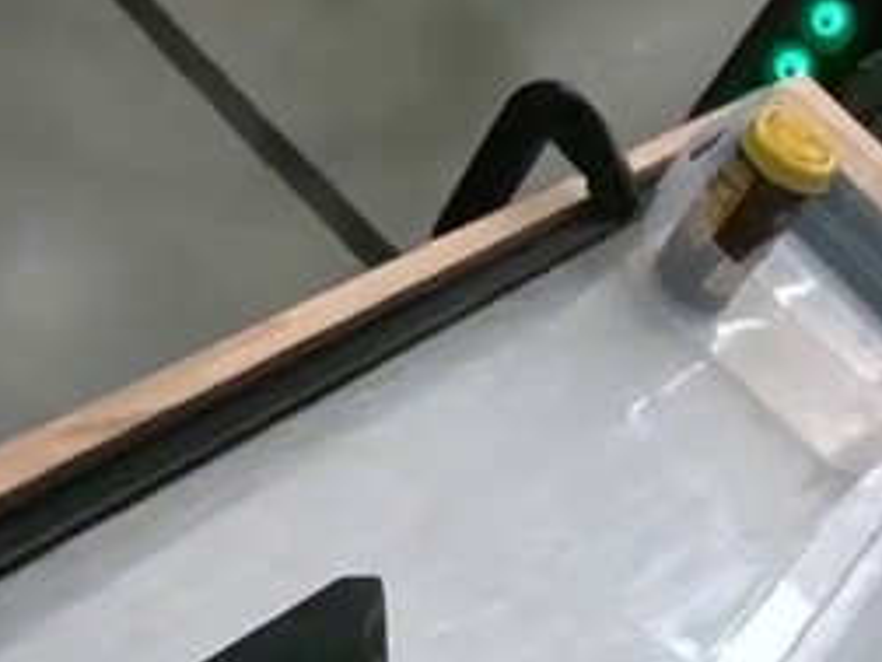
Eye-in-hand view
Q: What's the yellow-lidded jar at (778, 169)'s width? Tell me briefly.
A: From the image, the width of the yellow-lidded jar at (778, 169) is estimated at 4.5 centimeters.
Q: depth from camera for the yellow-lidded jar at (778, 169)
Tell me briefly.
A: The distance from the camera to the yellow-lidded jar at (778, 169) is 55.2 centimeters.
